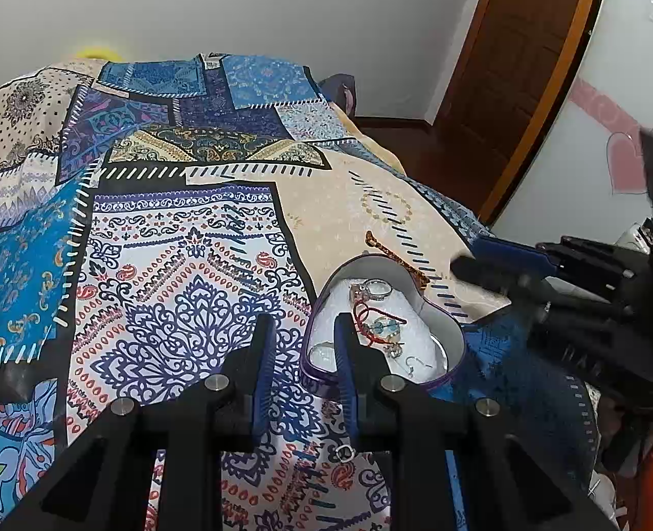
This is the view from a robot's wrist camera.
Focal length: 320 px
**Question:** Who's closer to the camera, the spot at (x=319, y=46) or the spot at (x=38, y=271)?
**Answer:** the spot at (x=38, y=271)

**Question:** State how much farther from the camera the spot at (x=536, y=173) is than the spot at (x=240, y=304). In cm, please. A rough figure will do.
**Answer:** 74 cm

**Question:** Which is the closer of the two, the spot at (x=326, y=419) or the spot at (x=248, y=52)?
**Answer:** the spot at (x=326, y=419)

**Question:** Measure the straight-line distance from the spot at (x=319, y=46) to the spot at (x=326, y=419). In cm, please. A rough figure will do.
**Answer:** 162 cm

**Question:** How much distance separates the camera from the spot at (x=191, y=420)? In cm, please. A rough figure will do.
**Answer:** 6 cm

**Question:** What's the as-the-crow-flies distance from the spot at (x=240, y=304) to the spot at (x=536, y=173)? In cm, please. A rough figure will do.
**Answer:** 119 cm

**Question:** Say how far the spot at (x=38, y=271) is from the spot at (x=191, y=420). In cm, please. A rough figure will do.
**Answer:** 20 cm

